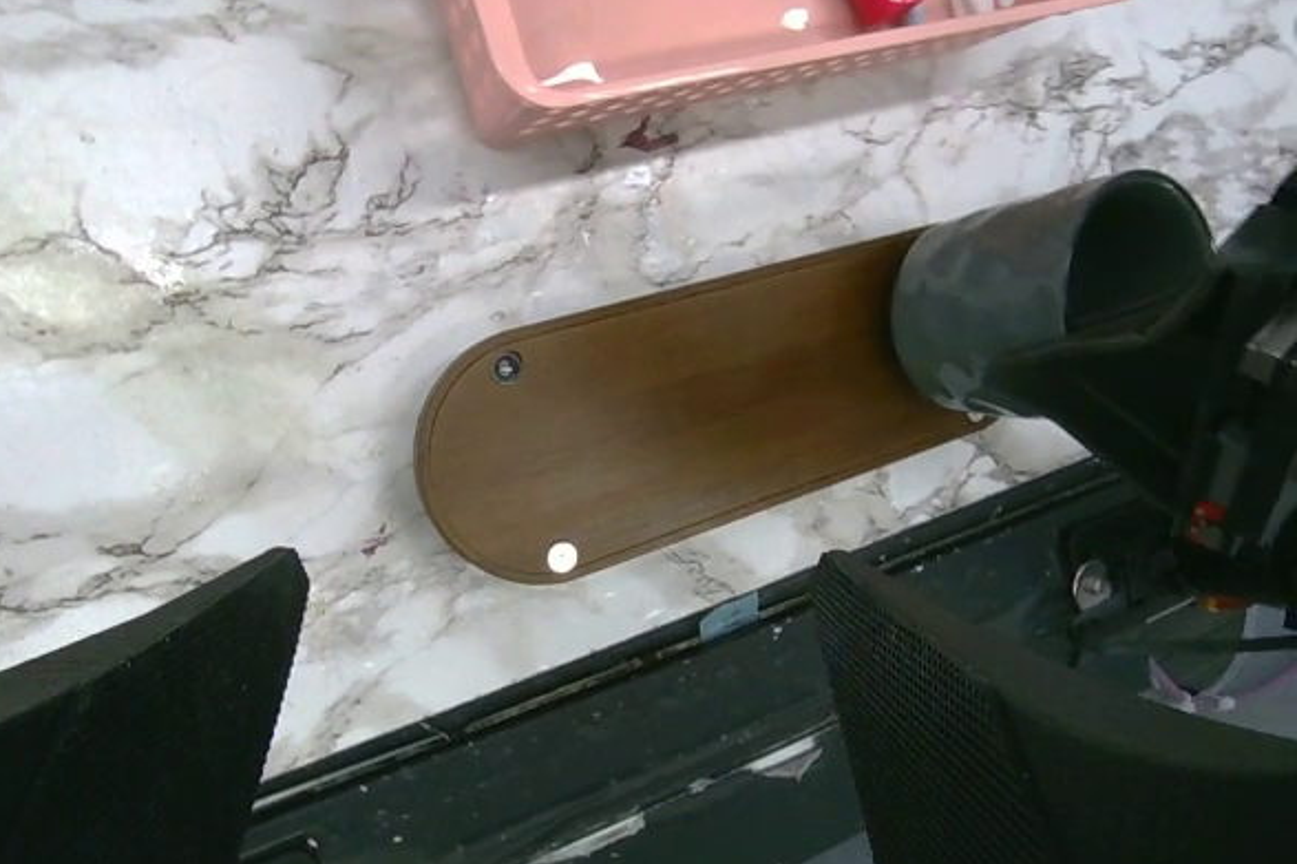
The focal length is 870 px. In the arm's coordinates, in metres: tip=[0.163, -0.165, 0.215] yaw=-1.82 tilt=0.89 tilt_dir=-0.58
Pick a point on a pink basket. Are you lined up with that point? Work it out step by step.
Pink basket: at (582, 18)
Where the gripper would land, going straight down: (385, 483)
Error right in the picture ≈ 0.081 m
Error up in the picture ≈ 0.190 m
Picture right, in the arm's axes = (cos(yaw), sin(yaw)) = (cos(-1.82), sin(-1.82)) = (-0.247, -0.969)
Picture up, in the arm's axes = (-sin(yaw), cos(yaw)) = (0.969, -0.247)
Move = error right × picture right + error up × picture up = 0.081 × (-0.247, -0.969) + 0.190 × (0.969, -0.247) = (0.164, -0.125) m
New position = tip + move = (0.163, -0.165) + (0.164, -0.125) = (0.327, -0.290) m
Length of the move = √(0.164² + (-0.125)²) = 0.206 m
Lined up (within 0.02 m)? 0.206 ≥ 0.02, so no
